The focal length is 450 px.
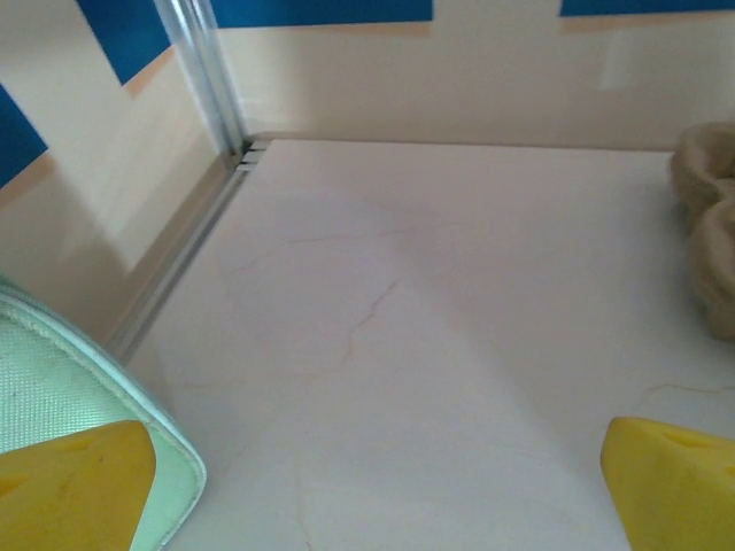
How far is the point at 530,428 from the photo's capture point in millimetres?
302

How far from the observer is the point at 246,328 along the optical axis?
385 mm

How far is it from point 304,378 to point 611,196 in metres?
0.35

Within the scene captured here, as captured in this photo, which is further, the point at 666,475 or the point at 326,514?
the point at 326,514

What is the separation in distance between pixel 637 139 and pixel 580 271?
0.760ft

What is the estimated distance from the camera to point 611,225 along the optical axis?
1.387ft

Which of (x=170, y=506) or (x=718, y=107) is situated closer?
(x=170, y=506)

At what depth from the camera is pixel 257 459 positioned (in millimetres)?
307

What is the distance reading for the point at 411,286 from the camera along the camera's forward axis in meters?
0.40

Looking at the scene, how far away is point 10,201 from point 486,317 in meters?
0.38

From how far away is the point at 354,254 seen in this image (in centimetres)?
43.2

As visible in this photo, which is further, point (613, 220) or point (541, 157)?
point (541, 157)

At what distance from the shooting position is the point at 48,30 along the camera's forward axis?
0.36 metres

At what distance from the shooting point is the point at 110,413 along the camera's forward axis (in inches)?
7.80

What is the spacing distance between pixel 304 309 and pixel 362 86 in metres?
0.30

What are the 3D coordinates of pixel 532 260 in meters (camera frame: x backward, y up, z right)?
(-0.404, 0.013, 0.147)

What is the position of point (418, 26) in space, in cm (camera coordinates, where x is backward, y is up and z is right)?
(-47.6, 26.3, 5.4)
